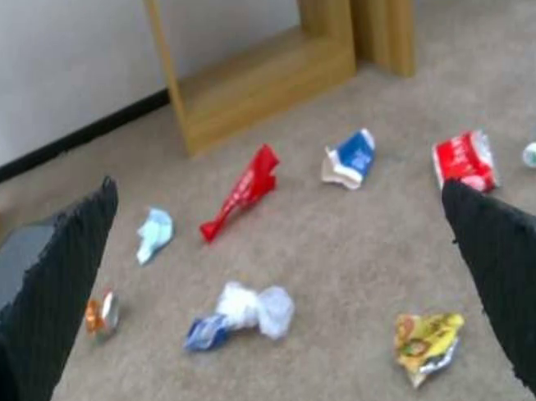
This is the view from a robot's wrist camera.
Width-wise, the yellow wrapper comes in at 77 mm.
